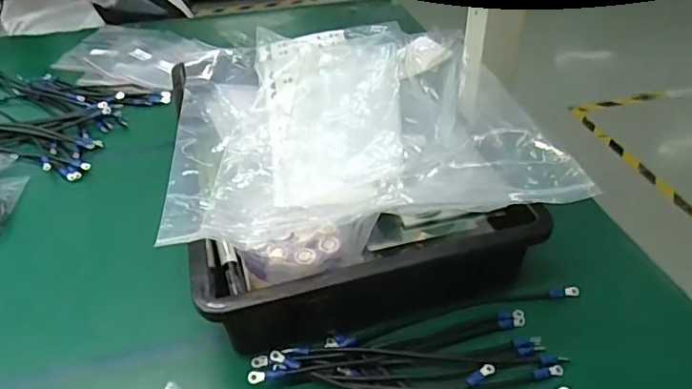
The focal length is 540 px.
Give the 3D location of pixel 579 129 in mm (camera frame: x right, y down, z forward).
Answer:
(886, -248, 2058)

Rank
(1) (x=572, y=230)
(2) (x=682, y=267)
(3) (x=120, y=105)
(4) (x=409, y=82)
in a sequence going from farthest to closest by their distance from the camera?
(2) (x=682, y=267)
(3) (x=120, y=105)
(4) (x=409, y=82)
(1) (x=572, y=230)

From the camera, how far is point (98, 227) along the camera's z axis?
58.3 centimetres

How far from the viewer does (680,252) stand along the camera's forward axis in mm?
1588

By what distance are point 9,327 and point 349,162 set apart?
0.333 meters

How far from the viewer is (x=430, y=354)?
16.92 inches

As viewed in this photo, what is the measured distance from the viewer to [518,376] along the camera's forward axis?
0.412 meters

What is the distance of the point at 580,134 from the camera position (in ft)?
6.714

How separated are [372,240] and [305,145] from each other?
0.366 feet

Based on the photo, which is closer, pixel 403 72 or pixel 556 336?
pixel 556 336

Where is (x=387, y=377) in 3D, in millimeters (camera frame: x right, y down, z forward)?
(32, 141, 417)

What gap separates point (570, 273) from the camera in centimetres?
48.6

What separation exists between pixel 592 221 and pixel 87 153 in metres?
0.590

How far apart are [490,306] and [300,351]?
168mm

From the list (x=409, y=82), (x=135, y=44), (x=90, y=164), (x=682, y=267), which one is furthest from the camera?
(x=682, y=267)

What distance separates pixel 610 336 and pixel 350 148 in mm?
269

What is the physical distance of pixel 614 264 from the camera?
1.593ft

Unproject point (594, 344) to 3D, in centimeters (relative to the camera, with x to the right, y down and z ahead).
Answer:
(19.8, 12.0, 43.2)

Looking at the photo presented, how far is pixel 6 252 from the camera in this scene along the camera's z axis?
555mm

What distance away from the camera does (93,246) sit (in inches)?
22.11

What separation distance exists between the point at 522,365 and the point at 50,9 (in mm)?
1043

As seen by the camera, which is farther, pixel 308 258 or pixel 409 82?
pixel 409 82
